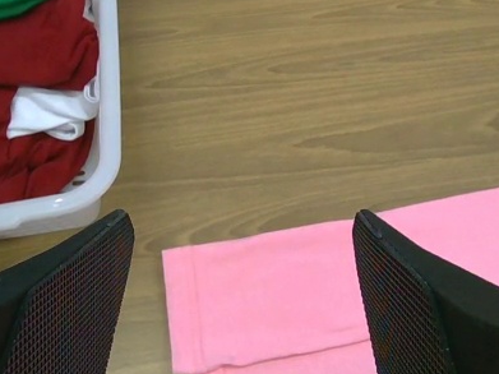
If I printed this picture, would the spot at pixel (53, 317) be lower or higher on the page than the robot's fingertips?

lower

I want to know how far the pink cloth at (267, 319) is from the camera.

14.7 in

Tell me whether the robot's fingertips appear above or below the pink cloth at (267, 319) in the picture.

above

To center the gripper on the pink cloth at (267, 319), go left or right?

right

